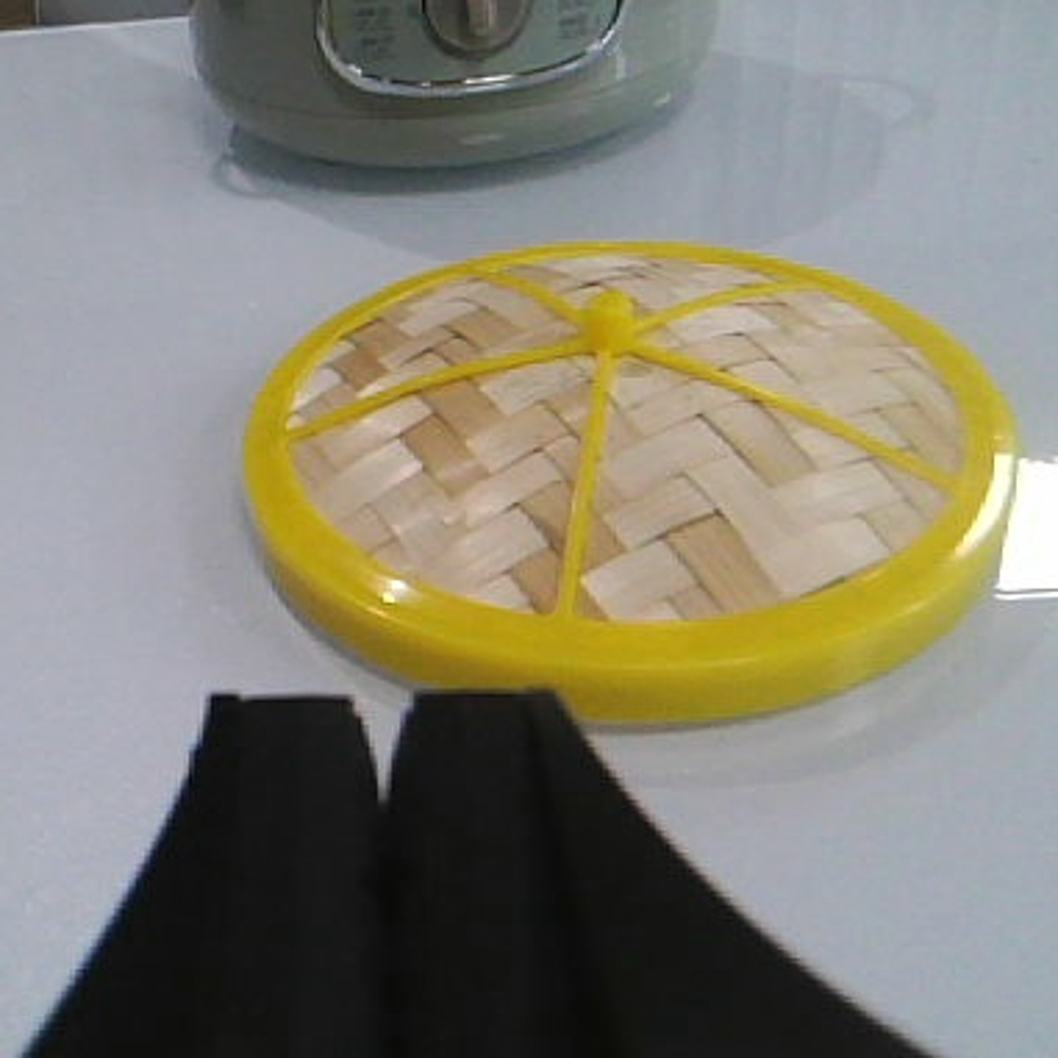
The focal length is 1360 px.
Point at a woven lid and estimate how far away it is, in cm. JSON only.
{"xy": [631, 473], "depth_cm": 35.3}
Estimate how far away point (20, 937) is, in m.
0.291
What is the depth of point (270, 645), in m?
0.361
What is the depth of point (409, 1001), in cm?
8.1
